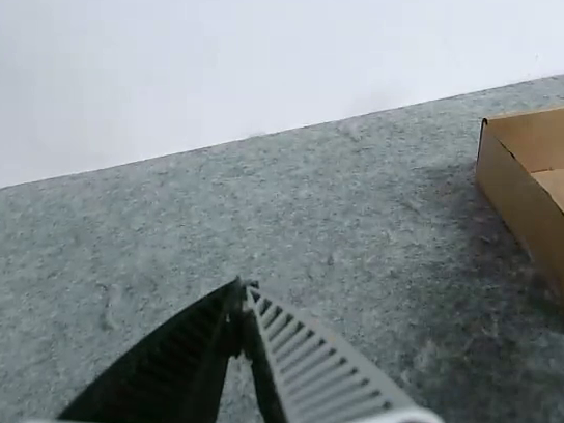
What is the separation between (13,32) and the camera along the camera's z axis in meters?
0.382

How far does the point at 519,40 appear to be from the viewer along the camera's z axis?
0.453m

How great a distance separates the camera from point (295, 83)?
1.447 feet

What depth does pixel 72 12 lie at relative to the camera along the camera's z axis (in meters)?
0.381

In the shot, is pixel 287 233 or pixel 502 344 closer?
pixel 502 344

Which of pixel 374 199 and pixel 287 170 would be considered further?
pixel 287 170

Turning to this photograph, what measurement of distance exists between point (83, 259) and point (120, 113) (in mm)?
156

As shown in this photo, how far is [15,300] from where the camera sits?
313 millimetres

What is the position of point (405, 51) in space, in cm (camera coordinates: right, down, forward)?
(11.5, -14.9, 44.2)

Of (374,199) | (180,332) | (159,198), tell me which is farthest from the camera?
(159,198)

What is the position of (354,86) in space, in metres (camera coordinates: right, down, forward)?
(0.069, -0.119, 0.452)

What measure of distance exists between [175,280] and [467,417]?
0.186 m

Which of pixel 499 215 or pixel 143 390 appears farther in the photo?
pixel 499 215

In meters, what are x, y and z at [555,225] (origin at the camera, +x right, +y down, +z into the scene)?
(0.140, 0.007, 0.244)

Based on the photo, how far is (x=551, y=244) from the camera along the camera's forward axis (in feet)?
0.824

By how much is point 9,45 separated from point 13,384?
279 mm

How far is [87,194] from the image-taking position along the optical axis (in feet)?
1.353

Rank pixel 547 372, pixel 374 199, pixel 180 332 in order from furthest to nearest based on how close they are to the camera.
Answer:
pixel 374 199 → pixel 547 372 → pixel 180 332

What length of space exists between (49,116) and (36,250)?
0.443ft

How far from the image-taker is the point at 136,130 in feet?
1.447

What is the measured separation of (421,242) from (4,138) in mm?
376

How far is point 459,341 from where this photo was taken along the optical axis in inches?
9.38

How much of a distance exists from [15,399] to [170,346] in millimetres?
199
